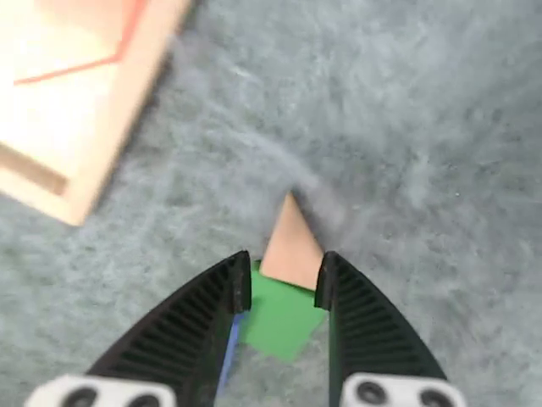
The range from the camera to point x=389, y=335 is 3.6 inches.
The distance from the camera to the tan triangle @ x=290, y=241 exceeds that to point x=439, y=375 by 2.6 inches.
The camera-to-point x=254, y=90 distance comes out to 5.1 inches.
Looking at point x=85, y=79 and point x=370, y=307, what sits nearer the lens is point x=370, y=307.
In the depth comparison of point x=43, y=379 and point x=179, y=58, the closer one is point x=179, y=58.
